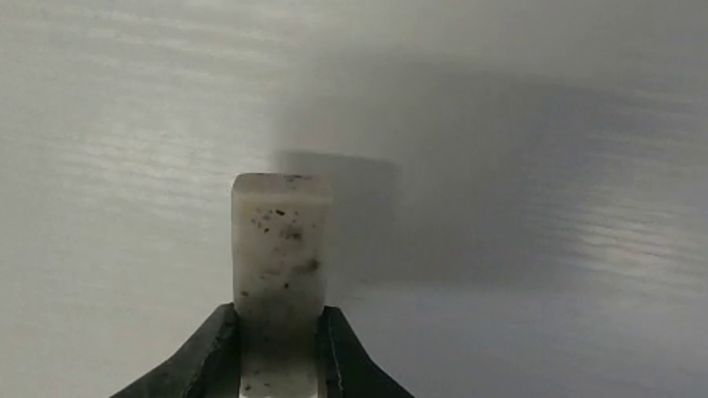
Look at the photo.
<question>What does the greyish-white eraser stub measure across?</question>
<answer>2.0 cm</answer>
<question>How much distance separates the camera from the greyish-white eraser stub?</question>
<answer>12.8 cm</answer>
